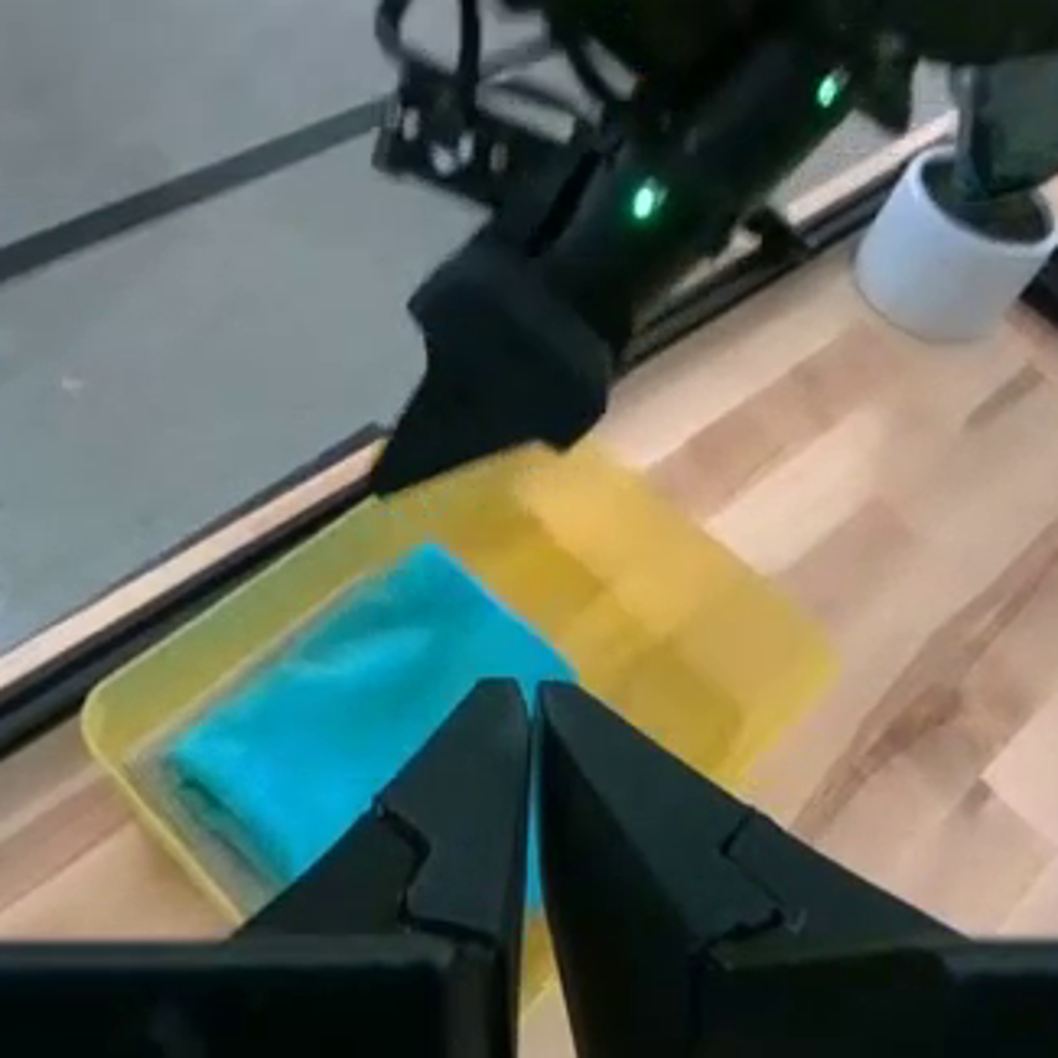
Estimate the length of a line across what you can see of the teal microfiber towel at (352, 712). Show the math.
True size ≈ 15.4 cm
Endpoints: (200, 822), (501, 605)
Size in pixels = √((501 - 200)² + (822 - 605)²) = 371 px
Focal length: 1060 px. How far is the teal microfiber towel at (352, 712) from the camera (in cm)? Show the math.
Depth = focal length · true size / size in pixels = 1060 · 15.4 / 371 = 44.0 cm
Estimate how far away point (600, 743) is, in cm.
8.8
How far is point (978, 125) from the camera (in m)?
0.58
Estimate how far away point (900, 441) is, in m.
0.60
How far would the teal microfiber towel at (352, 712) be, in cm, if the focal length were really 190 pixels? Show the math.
Depth = focal length · true size / size in pixels = 190 · 15.4 / 371 = 7.9 cm
